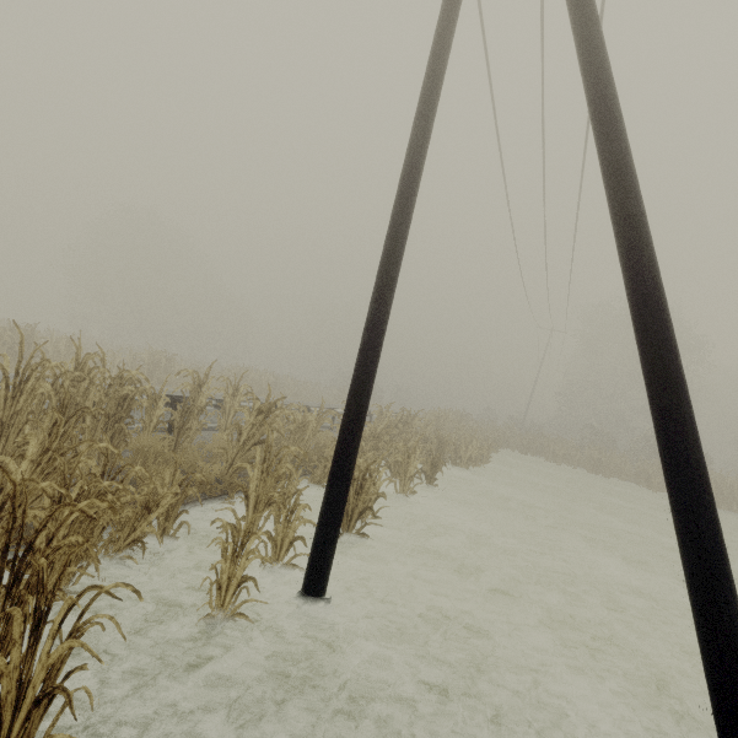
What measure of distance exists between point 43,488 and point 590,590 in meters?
9.07

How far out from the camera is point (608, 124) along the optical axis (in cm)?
351

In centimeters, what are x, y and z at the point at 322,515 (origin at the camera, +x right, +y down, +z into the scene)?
(-53, 166, 450)

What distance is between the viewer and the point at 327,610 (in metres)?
4.99

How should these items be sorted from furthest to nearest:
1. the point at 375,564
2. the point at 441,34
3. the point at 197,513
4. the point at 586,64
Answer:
1. the point at 375,564
2. the point at 197,513
3. the point at 441,34
4. the point at 586,64

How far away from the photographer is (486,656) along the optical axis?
484 cm

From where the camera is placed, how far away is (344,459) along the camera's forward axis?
4481 mm

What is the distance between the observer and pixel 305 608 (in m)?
4.43

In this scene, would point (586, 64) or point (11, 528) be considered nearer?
point (11, 528)

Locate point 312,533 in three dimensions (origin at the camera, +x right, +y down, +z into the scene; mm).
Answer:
(-1059, 3068, 7375)

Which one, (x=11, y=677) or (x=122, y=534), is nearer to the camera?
(x=11, y=677)

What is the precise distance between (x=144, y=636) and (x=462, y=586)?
480cm

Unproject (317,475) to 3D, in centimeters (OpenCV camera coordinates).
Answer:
(-115, 236, 873)

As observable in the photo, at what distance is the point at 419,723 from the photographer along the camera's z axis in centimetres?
359

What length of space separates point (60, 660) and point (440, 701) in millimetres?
3357

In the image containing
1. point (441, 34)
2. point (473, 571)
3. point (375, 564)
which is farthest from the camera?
point (473, 571)

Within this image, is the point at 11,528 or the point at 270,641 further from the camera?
the point at 270,641

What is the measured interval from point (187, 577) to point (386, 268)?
4.54m

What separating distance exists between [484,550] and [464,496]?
4.89 meters

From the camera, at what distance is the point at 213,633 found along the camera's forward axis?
12.6ft
